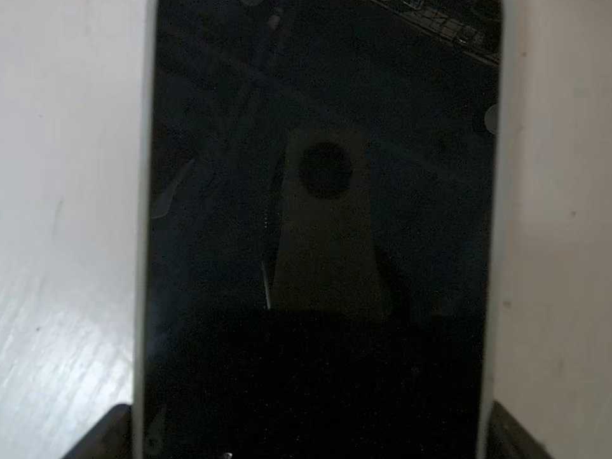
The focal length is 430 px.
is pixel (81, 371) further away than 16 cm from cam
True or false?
False.

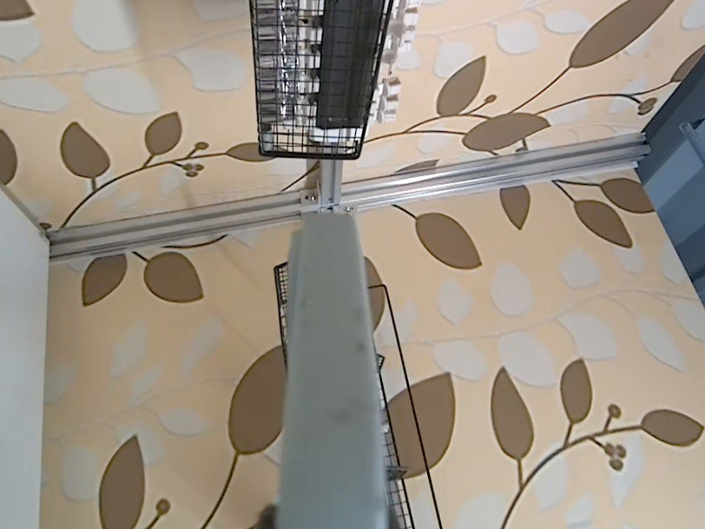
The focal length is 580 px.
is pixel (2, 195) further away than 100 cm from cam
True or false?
False.

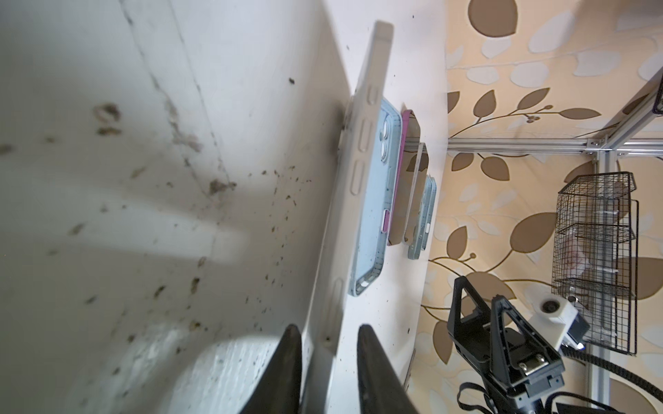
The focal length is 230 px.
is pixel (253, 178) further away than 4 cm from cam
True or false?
True.

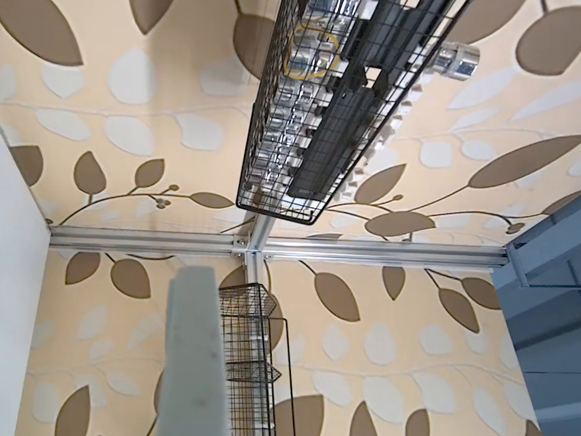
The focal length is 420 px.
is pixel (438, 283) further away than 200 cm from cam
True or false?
False.

